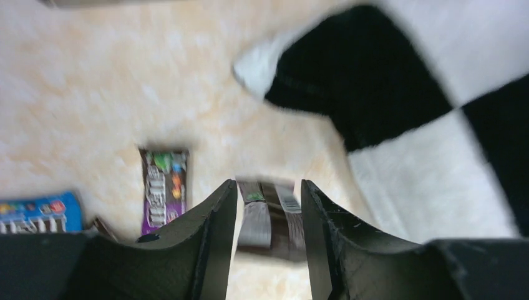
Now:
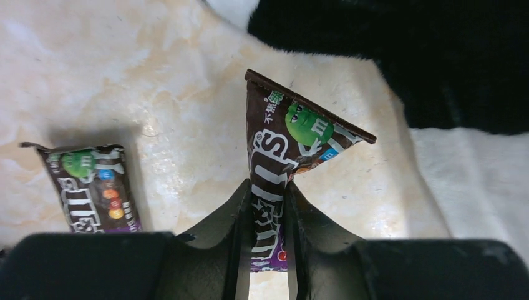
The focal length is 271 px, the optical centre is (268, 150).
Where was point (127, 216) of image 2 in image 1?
[182, 198]
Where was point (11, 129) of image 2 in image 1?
[126, 140]
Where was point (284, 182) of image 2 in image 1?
moved
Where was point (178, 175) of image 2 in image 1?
[214, 177]
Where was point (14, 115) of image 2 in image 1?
[131, 133]
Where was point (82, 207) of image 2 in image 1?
[158, 188]
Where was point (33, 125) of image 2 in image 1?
[139, 139]
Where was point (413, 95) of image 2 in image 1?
[346, 136]
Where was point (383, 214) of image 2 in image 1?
hidden
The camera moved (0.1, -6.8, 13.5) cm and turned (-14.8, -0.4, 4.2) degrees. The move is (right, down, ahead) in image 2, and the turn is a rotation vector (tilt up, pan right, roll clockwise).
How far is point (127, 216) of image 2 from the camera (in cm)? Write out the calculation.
Same point in image 1: (182, 198)
Lens distortion: small
Without the rotation = (182, 198) rotated by (14.8, 0.4, -4.2) degrees = (186, 133)
Shift in y = 133 - 216 = -83 px
Pixels from centre = 133 - 150 = -17 px
Depth = (focal length · move down - pixels from centre · move ahead) / shift = (271 · (-6.8) - (-17) · 13.5) / (-83) = (-1842.8 - (-229.5)) / (-83) = -1613.3 / (-83) = 19.4 cm
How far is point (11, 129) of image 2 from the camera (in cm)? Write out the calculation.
Same point in image 1: (126, 140)
Lens distortion: small
Without the rotation = (126, 140) rotated by (14.8, 0.4, -4.2) degrees = (120, 79)
Shift in x = 120 - 11 = 109 px
Pixels from centre = 120 - 268 = -148 px
Depth = (focal length · move right - pixels from centre · move ahead) / shift = (271 · 0.1 - (-148) · 13.5) / 109 = (27.1 - (-1998)) / 109 = 2025.1 / 109 = 18.6 cm
